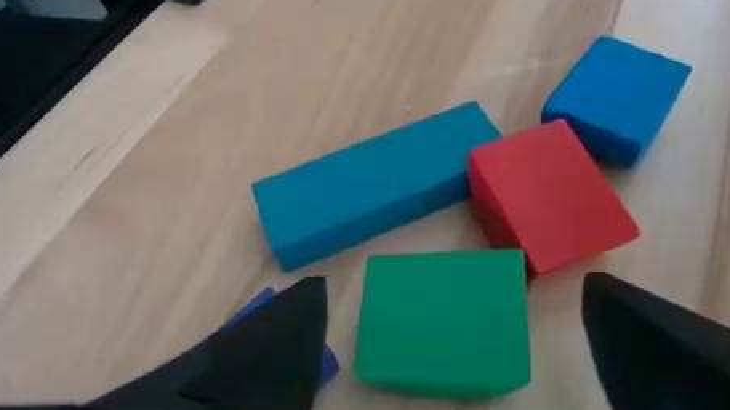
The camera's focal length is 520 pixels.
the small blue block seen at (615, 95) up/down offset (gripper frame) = up by 34 millimetres
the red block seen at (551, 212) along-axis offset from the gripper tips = 25 millimetres
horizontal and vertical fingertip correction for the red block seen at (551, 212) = right by 27 millimetres, then up by 9 millimetres
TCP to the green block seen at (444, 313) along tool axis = 5 millimetres
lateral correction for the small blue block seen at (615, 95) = right
